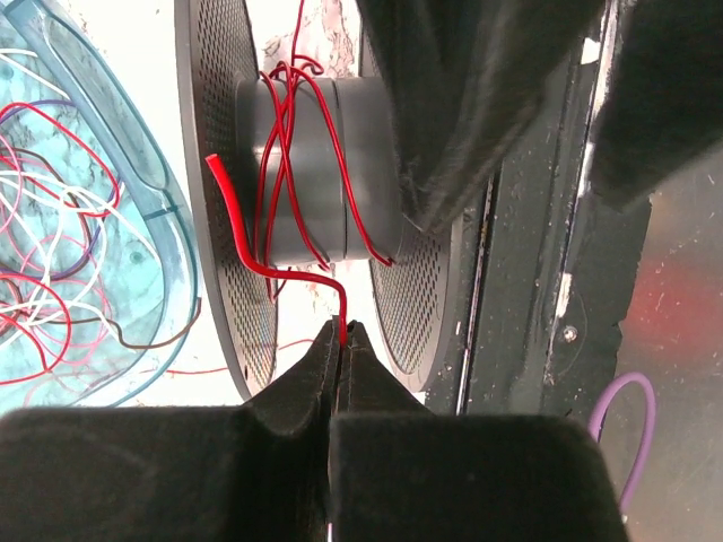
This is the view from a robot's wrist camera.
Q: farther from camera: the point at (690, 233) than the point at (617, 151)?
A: yes
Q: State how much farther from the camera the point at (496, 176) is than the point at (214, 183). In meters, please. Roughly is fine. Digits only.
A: 0.21
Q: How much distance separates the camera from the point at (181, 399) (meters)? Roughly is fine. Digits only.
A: 0.33
